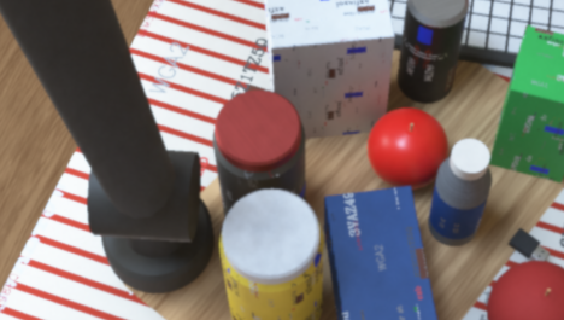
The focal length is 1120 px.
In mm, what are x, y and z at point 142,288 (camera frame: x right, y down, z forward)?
(-115, 106, 949)

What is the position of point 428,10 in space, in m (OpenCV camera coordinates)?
(0.122, -0.125, 0.929)

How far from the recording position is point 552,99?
88.9 centimetres

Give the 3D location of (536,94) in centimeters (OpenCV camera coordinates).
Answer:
(20.5, -5.2, 89.0)

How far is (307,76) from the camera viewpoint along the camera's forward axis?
93.2 cm

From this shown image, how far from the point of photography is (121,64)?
64.0 cm

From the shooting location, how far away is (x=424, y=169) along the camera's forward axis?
3.130ft

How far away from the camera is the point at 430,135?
0.954 m

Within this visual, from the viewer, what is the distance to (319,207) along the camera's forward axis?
0.995m

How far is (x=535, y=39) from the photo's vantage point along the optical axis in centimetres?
91.5

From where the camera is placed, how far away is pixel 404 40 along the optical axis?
3.209ft

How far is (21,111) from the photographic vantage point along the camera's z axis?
205.6 cm
